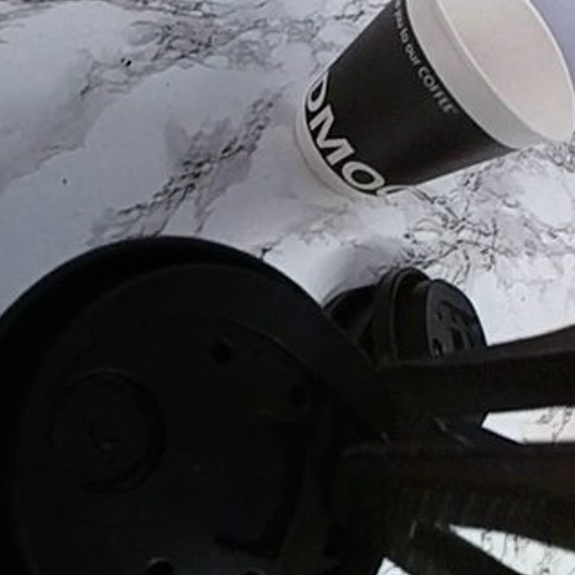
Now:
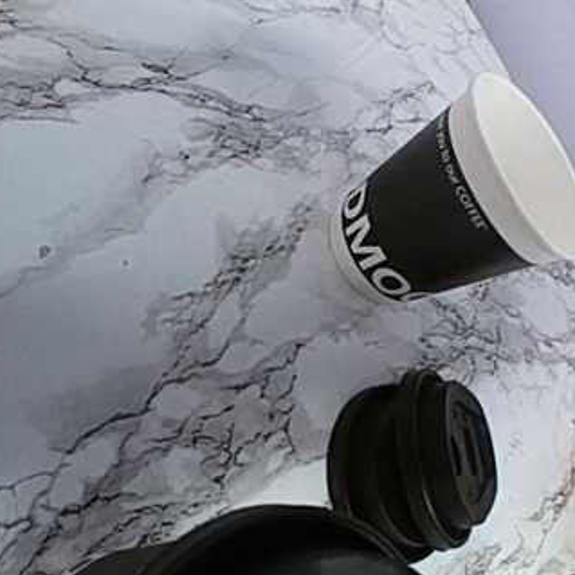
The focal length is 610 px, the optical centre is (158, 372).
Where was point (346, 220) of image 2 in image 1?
[310, 114]
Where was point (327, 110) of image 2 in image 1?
[288, 0]
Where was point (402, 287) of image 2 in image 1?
[375, 181]
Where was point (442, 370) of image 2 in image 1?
[430, 267]
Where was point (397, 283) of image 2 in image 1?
[369, 177]
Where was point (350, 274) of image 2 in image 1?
[320, 170]
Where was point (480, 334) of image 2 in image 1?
[473, 227]
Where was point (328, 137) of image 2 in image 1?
[291, 28]
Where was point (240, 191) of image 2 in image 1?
[191, 93]
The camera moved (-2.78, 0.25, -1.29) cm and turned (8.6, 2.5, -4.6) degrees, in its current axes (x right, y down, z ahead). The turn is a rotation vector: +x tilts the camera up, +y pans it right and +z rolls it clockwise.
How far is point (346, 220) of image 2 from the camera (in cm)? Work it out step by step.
Match in image 1: (310, 114)
Lens distortion: too large to triangulate
Estimated depth ≈ 28.4 cm
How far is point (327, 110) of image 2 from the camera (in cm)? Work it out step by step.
Match in image 1: (288, 0)
Lens distortion: too large to triangulate
Estimated depth ≈ 32.8 cm
